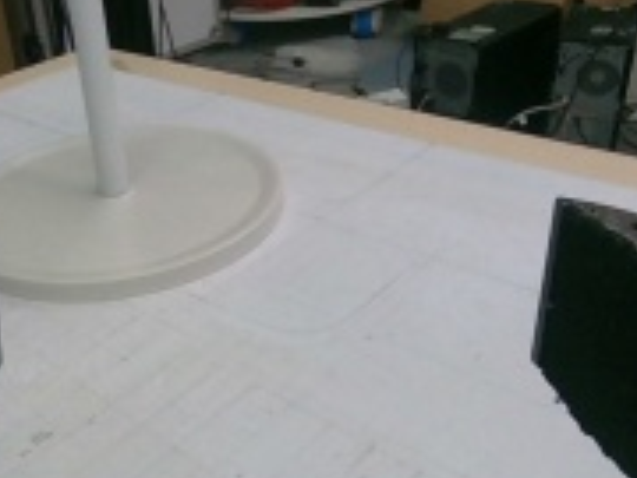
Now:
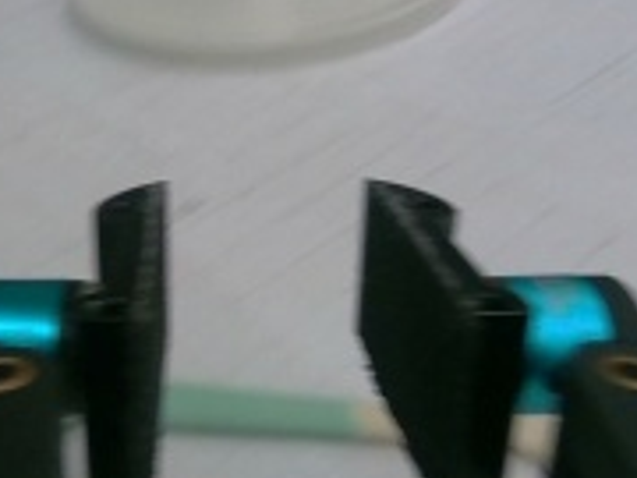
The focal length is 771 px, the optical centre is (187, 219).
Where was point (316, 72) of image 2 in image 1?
[154, 300]
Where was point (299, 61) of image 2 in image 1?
[139, 291]
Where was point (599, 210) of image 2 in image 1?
[367, 422]
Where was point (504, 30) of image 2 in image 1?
[305, 257]
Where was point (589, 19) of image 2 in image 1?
[370, 246]
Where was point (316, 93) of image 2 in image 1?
[153, 321]
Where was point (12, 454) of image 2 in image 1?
on the gripper
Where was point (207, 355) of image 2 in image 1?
out of view
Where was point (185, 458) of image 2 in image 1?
out of view
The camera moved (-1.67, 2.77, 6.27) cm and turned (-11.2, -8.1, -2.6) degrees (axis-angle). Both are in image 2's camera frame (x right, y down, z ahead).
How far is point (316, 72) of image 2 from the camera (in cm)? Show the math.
In image 1: (154, 300)
Lens distortion: small
Corrected for the turn = (154, 300) rotated by (11.2, 8.1, 2.6) degrees = (263, 150)
Shift in y = 150 - 72 = 78 px
Pixels from centre = 150 - 219 = -69 px
Depth = (focal length · move down - pixels from centre · move ahead) / shift = (771 · 2.77 - (-69) · 6.27) / 78 = (2135.67 - (-432.63)) / 78 = 2568.3 / 78 = 32.9 cm
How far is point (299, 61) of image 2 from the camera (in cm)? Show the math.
In image 1: (139, 291)
Lens distortion: small
Corrected for the turn = (139, 291) rotated by (11.2, 8.1, 2.6) degrees = (249, 140)
Shift in y = 140 - 61 = 79 px
Pixels from centre = 140 - 219 = -79 px
Depth = (focal length · move down - pixels from centre · move ahead) / shift = (771 · 2.77 - (-79) · 6.27) / 79 = (2135.67 - (-495.33)) / 79 = 2631 / 79 = 33.3 cm
